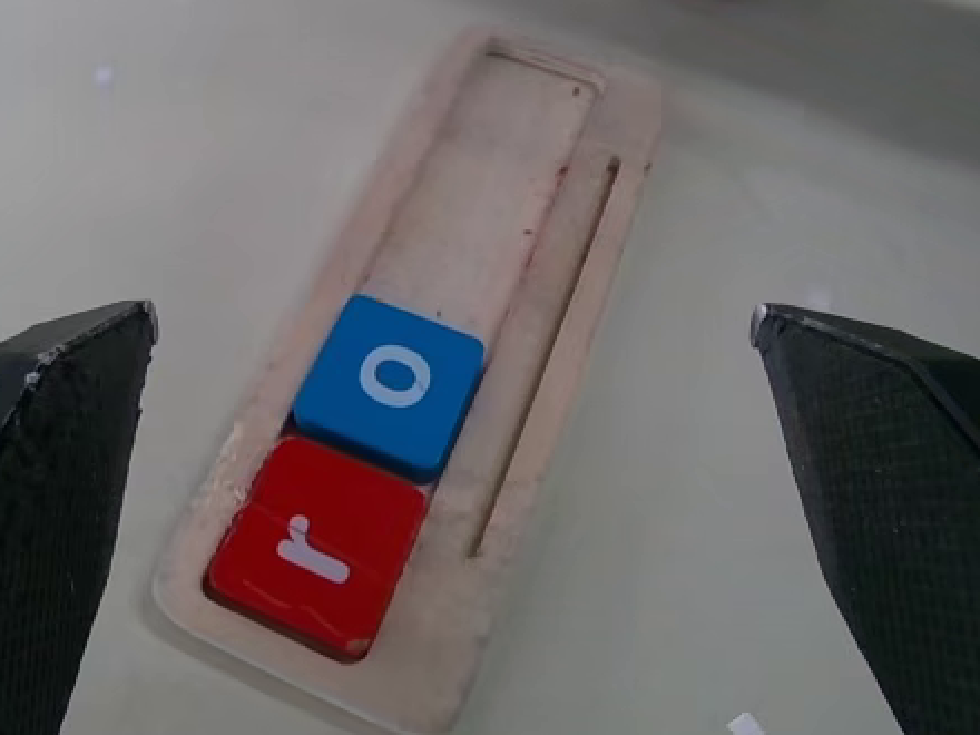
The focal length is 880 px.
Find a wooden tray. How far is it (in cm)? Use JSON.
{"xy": [493, 217], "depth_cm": 20.8}
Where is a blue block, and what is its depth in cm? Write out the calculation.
Pixel: (388, 388)
Opposite edges: (320, 358), (464, 417)
Span in the image = √((464 − 320)² + (417 − 358)²) = 156 px
Actual span ≈ 3.1 cm
Depth = focal length × actual span ÷ span in the image = 880 × 3.1 ÷ 156 = 17.5 cm
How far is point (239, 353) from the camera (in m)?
0.19
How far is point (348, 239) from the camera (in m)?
0.20
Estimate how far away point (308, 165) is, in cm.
21.7
